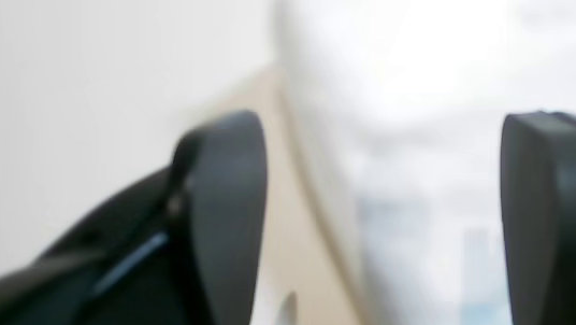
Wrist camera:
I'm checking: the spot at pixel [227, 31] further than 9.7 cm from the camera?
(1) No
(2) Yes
(2) Yes
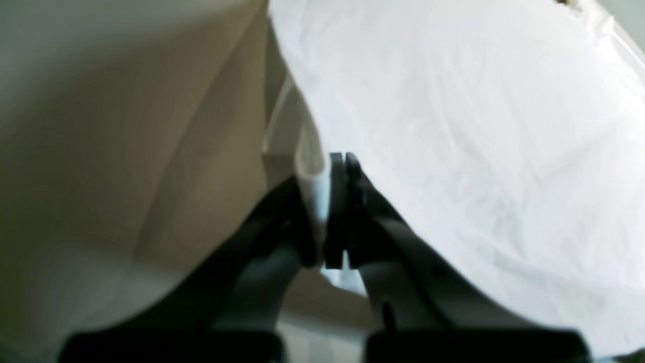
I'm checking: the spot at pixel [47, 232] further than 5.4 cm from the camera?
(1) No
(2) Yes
(2) Yes
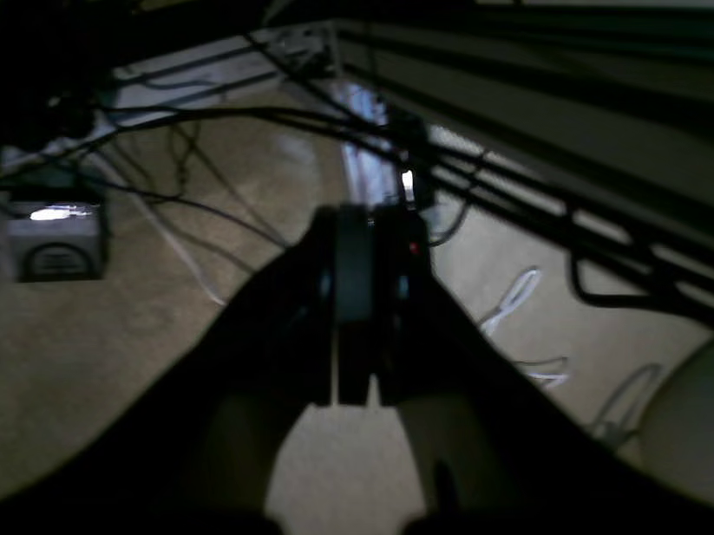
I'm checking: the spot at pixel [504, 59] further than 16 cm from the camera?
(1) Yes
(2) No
(1) Yes
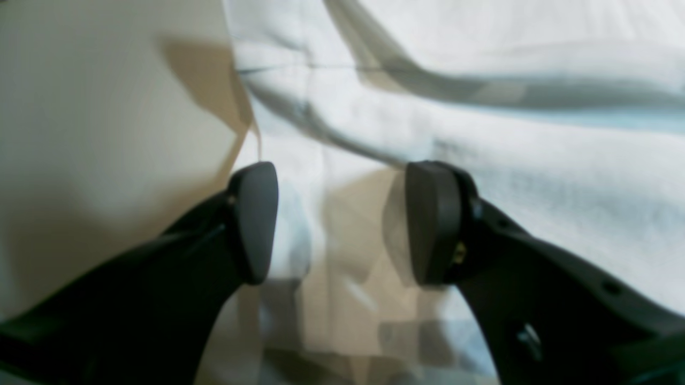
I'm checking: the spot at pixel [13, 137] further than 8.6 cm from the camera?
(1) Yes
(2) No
(1) Yes
